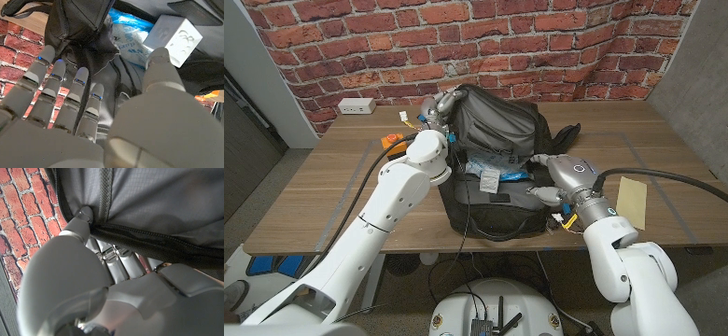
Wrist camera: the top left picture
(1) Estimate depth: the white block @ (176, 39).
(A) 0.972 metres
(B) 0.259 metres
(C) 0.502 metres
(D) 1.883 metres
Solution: (B)
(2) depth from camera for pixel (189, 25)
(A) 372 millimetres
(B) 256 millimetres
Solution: (B)
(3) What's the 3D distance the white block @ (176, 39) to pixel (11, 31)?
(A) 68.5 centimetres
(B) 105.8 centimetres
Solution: (A)
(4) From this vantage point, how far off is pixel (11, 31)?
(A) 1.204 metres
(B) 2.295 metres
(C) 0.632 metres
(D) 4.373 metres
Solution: (C)
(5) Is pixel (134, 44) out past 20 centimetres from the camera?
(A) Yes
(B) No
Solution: (A)
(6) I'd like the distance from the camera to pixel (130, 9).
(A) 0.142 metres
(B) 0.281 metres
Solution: (B)
